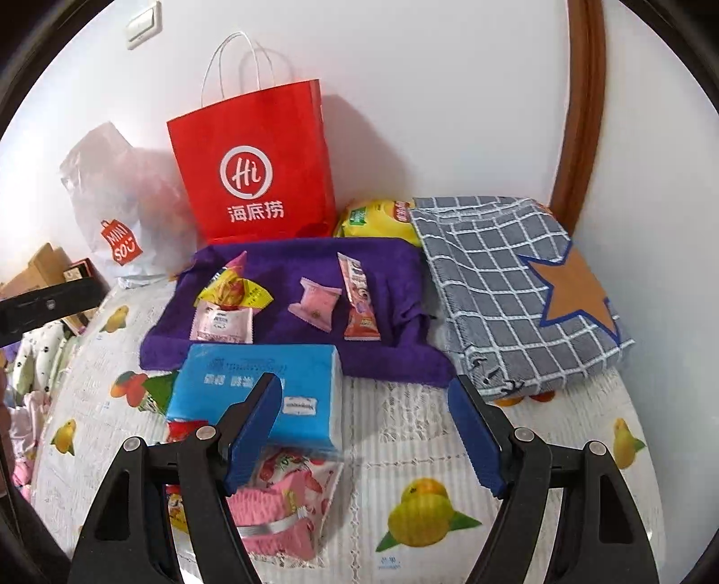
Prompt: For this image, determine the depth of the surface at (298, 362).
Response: The surface at (298, 362) has a depth from the camera of 0.22 m.

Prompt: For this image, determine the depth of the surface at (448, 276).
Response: The surface at (448, 276) has a depth from the camera of 0.30 m.

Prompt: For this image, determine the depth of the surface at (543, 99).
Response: The surface at (543, 99) has a depth from the camera of 0.32 m.

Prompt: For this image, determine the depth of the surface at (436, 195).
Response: The surface at (436, 195) has a depth from the camera of 0.48 m.

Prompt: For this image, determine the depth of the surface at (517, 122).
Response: The surface at (517, 122) has a depth from the camera of 0.36 m.

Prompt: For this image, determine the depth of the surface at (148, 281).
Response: The surface at (148, 281) has a depth from the camera of 0.41 m.

